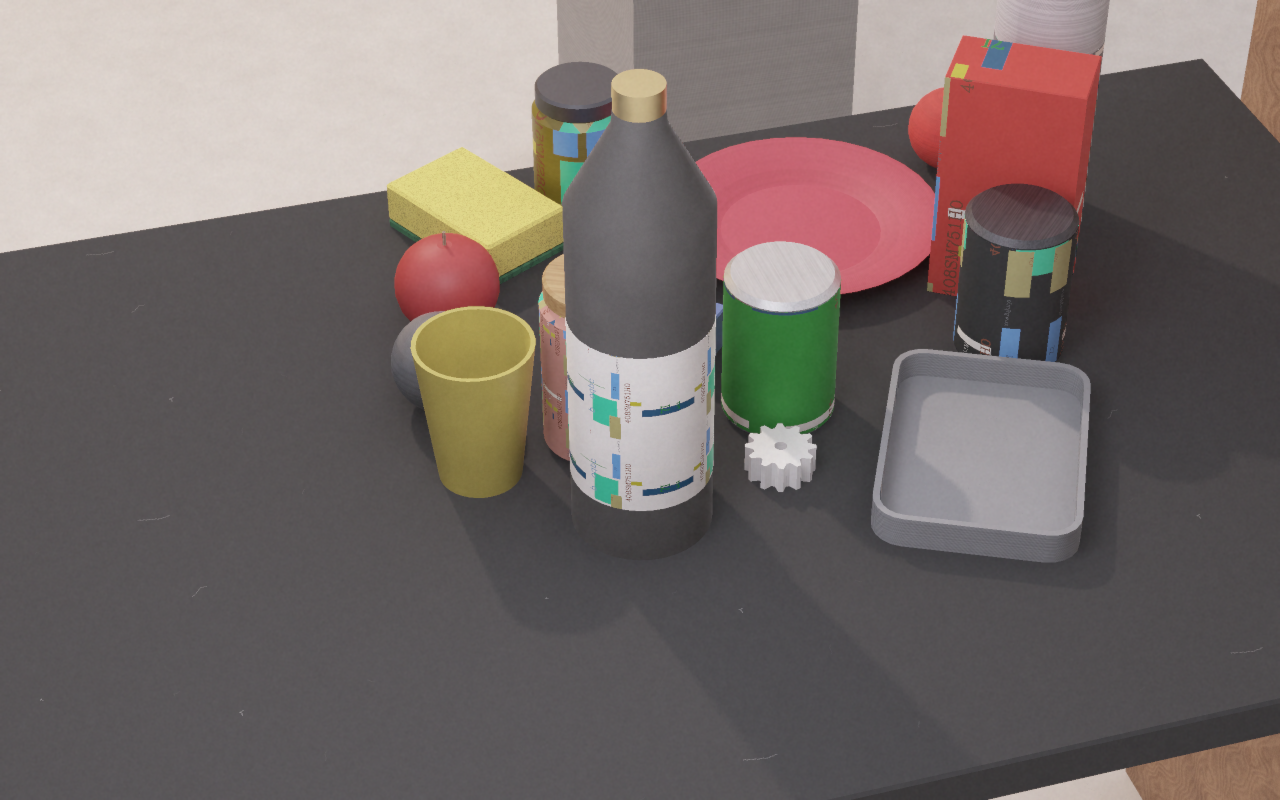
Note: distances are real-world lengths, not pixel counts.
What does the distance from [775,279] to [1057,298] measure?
0.20 m

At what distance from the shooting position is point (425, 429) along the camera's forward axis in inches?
62.83

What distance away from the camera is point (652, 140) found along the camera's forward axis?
134.1 cm

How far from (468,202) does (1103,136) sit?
0.50 metres

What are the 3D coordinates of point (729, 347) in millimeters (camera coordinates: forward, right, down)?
(1559, 57, -33)

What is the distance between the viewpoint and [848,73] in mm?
3075

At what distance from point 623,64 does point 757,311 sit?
1.55 meters

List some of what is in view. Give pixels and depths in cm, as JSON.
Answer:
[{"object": "tray", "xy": [983, 456], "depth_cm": 156.6}, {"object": "box", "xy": [1008, 134], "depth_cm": 161.5}]

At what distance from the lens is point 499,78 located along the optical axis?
358.3 cm

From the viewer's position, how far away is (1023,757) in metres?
1.37

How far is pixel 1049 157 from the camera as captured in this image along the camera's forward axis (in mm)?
1616

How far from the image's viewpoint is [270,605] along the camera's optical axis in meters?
1.47

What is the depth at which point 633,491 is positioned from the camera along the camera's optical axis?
1.46 m

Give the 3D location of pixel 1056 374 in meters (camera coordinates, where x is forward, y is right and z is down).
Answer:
(1.612, 0.274, -0.017)

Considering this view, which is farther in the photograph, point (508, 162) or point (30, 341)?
point (508, 162)

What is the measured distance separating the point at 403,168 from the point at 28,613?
6.518ft

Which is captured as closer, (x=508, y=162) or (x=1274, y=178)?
(x=1274, y=178)

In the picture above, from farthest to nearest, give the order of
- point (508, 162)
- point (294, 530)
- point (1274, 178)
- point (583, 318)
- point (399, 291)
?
point (508, 162) > point (1274, 178) > point (399, 291) > point (294, 530) > point (583, 318)
